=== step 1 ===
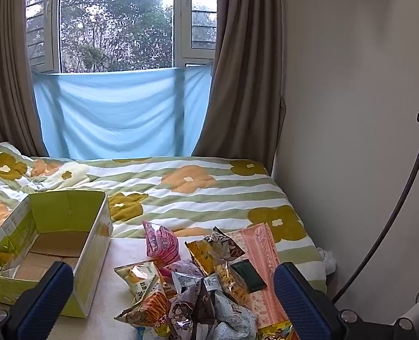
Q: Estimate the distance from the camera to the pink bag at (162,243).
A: 0.50 m
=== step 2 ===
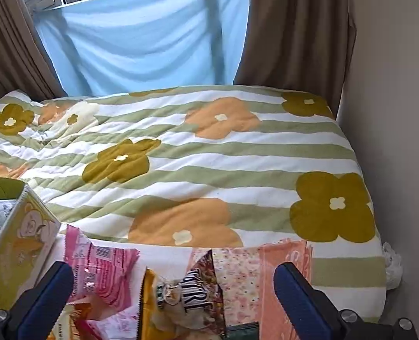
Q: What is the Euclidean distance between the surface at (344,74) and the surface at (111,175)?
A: 1.14 m
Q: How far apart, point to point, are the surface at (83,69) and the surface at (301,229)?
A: 1.54 m
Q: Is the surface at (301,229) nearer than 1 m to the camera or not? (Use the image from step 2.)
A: Yes
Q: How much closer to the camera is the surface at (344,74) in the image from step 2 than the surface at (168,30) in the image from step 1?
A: 0.48 m
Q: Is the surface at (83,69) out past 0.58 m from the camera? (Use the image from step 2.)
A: Yes
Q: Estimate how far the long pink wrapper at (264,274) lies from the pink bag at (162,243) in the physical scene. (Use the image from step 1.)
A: 0.25 m
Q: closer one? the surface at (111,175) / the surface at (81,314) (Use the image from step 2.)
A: The surface at (81,314)
